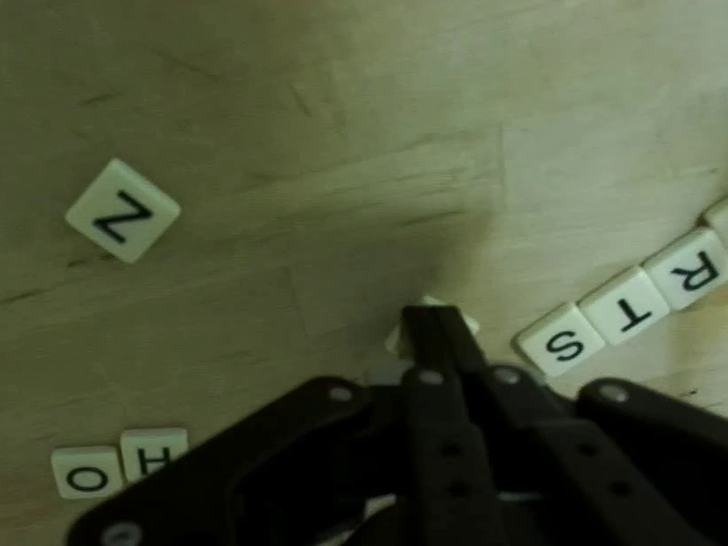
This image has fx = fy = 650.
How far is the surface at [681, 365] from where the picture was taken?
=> 201 millimetres
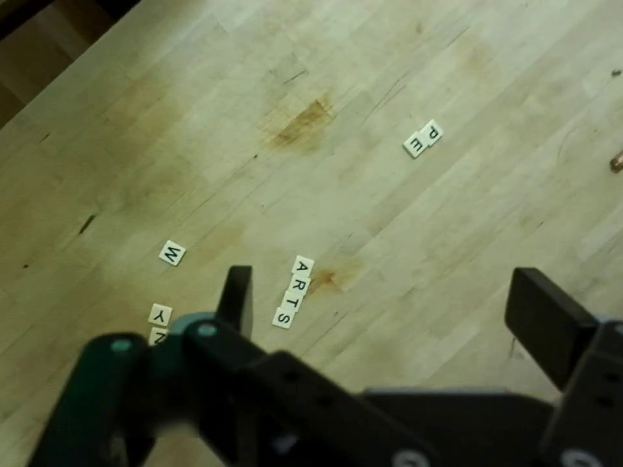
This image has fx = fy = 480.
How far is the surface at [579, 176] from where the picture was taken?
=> 512 millimetres
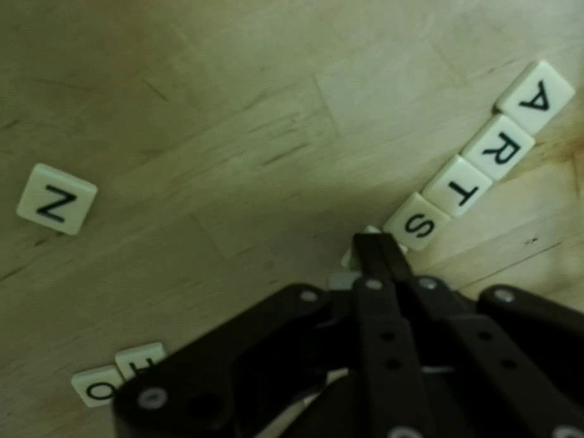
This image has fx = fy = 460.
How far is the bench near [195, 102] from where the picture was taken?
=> 136 millimetres
